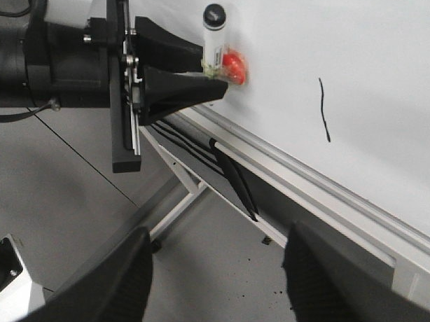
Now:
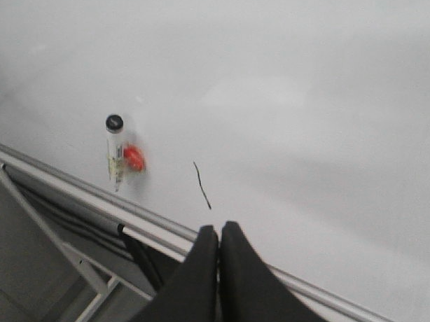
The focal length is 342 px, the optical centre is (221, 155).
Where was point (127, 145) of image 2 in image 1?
[228, 50]
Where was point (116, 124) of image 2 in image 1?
[216, 18]
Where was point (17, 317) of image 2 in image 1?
[121, 203]
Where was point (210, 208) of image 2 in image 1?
[329, 141]
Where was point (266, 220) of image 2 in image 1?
[417, 169]
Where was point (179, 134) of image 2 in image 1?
[305, 36]
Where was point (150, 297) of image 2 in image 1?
[239, 210]
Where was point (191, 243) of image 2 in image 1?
[292, 173]
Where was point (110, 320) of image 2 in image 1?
[199, 217]
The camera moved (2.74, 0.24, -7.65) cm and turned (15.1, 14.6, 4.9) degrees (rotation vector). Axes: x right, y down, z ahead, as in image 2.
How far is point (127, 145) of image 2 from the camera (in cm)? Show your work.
Same point in image 1: (228, 50)
Lens distortion: small
Corrected for the turn = (228, 50) rotated by (-15.1, -14.6, -4.9) degrees = (135, 145)
Parallax in x = 135 - 127 = 8 px, too small to triangulate
Estimated depth ≈ 35.3 cm
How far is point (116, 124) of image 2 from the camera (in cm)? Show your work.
Same point in image 1: (216, 18)
Lens distortion: small
Corrected for the turn = (216, 18) rotated by (-15.1, -14.6, -4.9) degrees = (122, 116)
Parallax in y = 116 - 124 = -8 px, too small to triangulate
Estimated depth ≈ 29.7 cm
